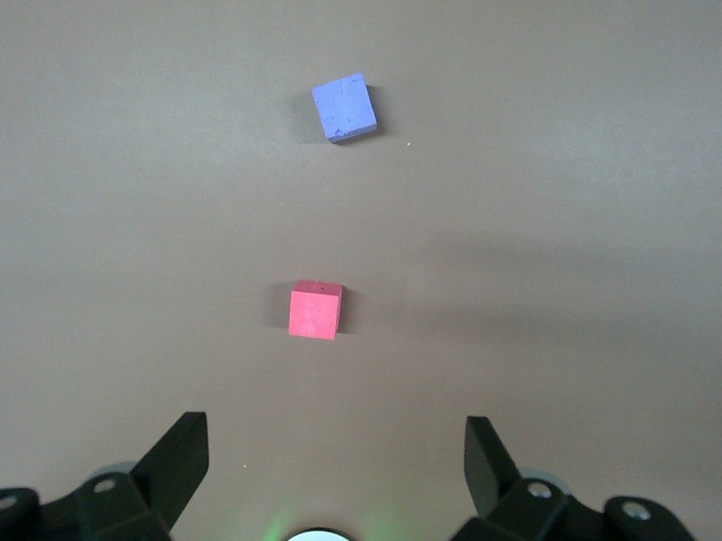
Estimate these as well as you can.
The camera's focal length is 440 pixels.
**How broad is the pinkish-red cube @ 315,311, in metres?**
Maybe 0.065 m.

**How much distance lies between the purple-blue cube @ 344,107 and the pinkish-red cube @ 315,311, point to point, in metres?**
approx 0.246 m

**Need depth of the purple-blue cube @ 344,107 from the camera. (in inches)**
Roughly 19.6 in.

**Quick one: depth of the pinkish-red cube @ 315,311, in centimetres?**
It's 55.1 cm away.

